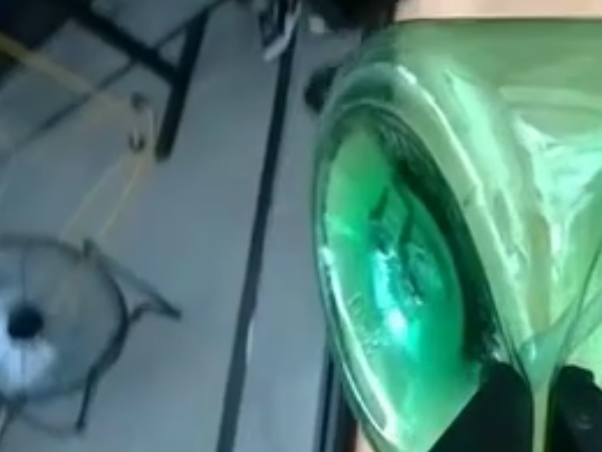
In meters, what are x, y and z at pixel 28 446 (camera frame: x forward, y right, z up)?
(2.790, -0.917, -0.765)

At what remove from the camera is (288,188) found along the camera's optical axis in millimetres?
2294

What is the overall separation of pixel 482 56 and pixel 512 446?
7.1 cm

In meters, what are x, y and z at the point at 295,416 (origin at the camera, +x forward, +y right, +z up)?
(1.824, -0.009, -0.457)

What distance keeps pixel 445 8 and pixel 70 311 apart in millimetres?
1997

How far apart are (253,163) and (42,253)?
67.1 cm

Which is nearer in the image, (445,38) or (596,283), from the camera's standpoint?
(596,283)

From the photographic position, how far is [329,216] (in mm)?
150

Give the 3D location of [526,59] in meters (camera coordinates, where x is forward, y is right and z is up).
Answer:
(0.124, 0.038, 0.028)

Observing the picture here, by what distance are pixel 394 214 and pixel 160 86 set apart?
3234mm

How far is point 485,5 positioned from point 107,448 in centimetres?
213.8

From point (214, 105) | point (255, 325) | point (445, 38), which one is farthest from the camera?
point (214, 105)

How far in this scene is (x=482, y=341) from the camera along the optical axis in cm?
11.0

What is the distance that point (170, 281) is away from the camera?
2.578 m

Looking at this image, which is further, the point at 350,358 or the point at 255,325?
the point at 255,325

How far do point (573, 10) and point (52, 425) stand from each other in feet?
8.403

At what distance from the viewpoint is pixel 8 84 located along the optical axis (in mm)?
4946

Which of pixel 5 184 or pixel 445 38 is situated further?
pixel 5 184

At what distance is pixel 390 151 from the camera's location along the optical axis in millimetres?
130

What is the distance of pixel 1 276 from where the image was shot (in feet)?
7.843

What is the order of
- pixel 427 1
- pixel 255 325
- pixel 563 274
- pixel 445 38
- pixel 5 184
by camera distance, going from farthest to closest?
pixel 5 184
pixel 255 325
pixel 427 1
pixel 445 38
pixel 563 274

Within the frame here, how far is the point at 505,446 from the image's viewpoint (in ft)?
0.243

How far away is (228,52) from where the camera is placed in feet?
9.865
